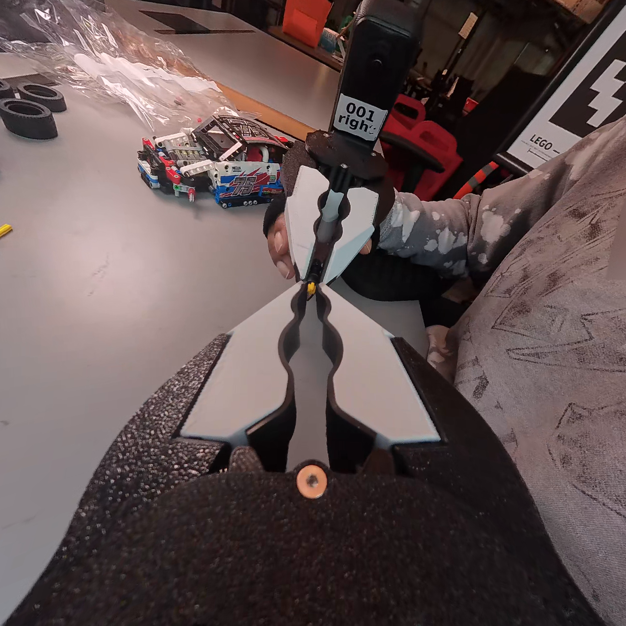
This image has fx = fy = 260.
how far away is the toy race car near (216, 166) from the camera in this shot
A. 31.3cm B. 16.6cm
A
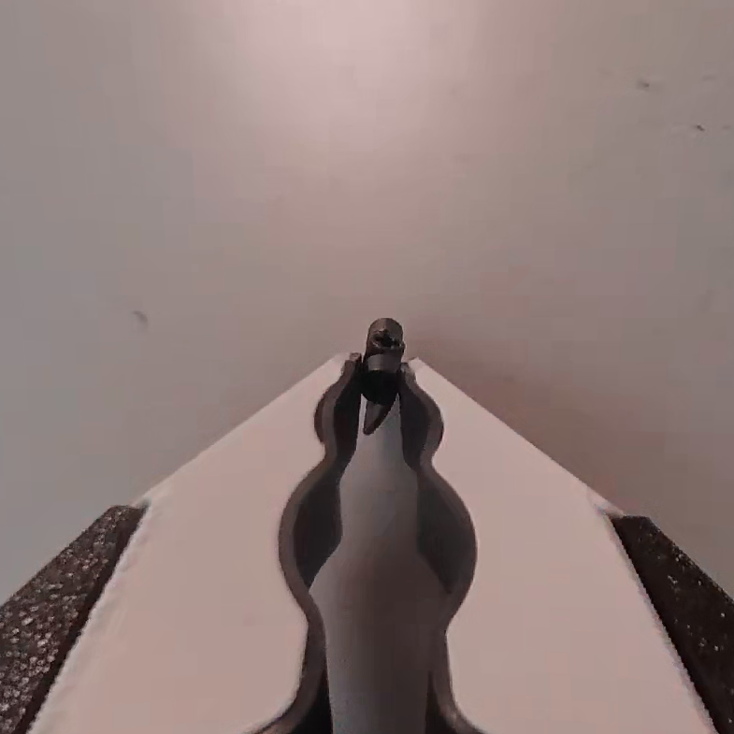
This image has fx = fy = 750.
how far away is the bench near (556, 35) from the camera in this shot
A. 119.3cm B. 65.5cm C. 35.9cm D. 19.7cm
D
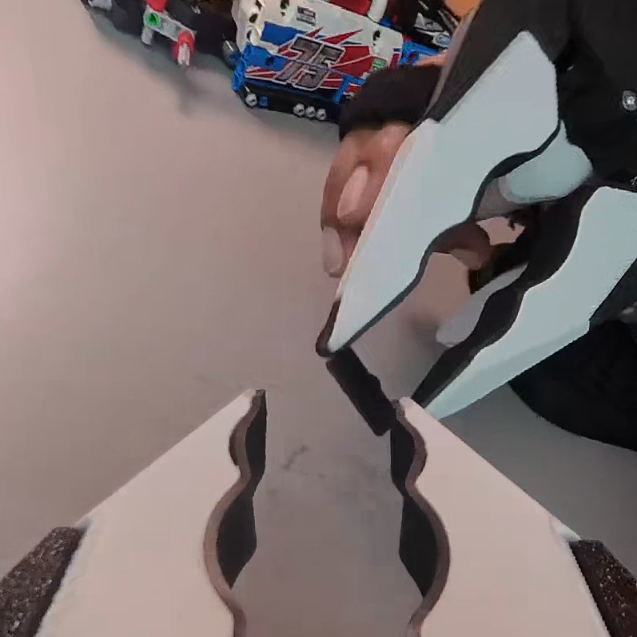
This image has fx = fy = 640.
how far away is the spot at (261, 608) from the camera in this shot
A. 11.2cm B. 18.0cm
B
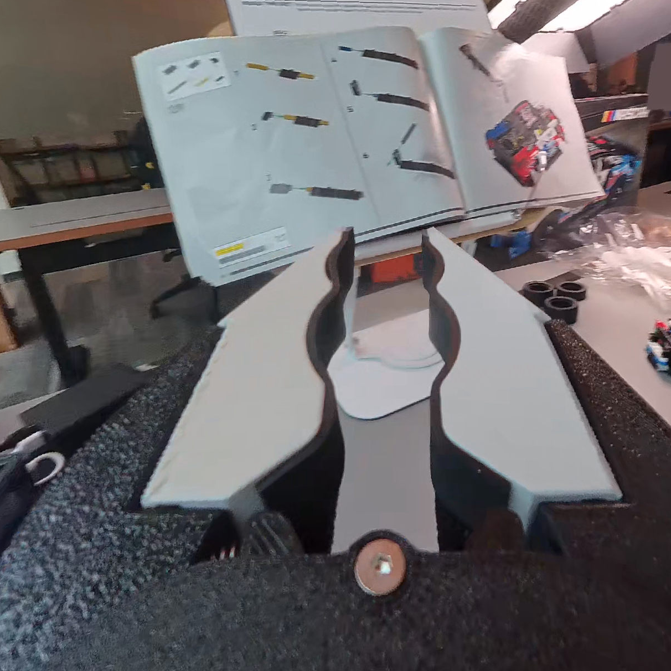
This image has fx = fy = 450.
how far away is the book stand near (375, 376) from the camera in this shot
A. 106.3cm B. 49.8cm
B
